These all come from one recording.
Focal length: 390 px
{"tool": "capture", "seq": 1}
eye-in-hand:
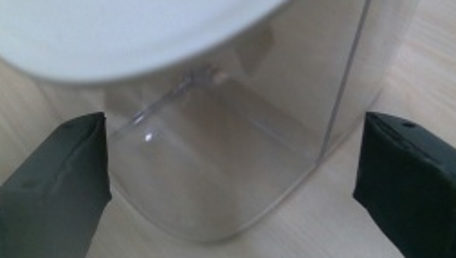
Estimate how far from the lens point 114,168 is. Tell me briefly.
Somewhere near 7.6 inches.
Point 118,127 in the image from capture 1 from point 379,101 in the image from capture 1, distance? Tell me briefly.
I get 5.5 inches.
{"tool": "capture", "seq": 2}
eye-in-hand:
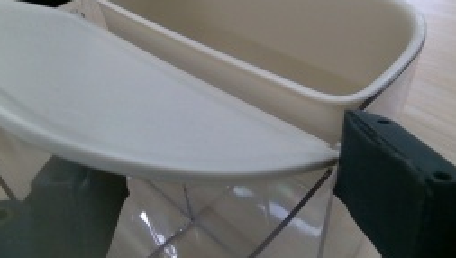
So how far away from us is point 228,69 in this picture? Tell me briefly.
5.4 inches, roughly.
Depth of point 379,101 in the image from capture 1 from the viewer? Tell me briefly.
Roughly 8.3 inches from the viewpoint.
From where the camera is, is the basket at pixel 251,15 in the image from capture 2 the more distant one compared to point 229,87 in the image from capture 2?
yes
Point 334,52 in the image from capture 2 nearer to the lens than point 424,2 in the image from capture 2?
yes
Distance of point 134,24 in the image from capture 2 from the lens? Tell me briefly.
That's 6.9 inches.
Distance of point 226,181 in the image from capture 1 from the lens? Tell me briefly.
7.3 inches from the camera.
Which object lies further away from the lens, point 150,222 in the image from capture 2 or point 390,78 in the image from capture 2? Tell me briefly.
Point 150,222 in the image from capture 2, it's more distant.
